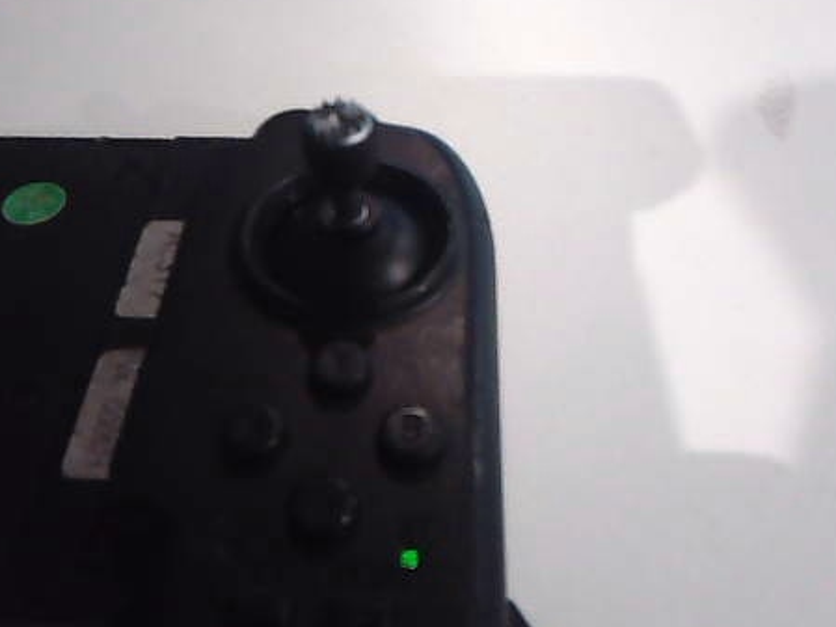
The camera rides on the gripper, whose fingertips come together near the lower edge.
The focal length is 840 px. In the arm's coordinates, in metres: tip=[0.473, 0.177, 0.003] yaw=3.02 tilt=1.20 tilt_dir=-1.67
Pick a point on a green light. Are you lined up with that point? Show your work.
Green light: at (406, 559)
Where the gripper would land if it went straight down: (318, 611)
Offset right in the image ≈ 0.010 m
Offset up in the image ≈ 0.002 m
Image right, in the arm's axes = (cos(yaw), sin(yaw)) = (cos(3.02), sin(3.02)) = (-0.993, 0.121)
Image up, in the arm's axes = (-sin(yaw), cos(yaw)) = (-0.121, -0.993)
Move = offset right · image right + offset up · image up = 0.010 · (-0.993, 0.121) + 0.002 · (-0.121, -0.993) = (-0.010, -0.001) m
Target = tip + move = (0.473, 0.177) + (-0.010, -0.001) = (0.463, 0.176) m
Length of the move = √((-0.010)² + (-0.001)²) = 0.010 m
Lined up (within 0.02 m)? 0.010 < 0.02, so yes
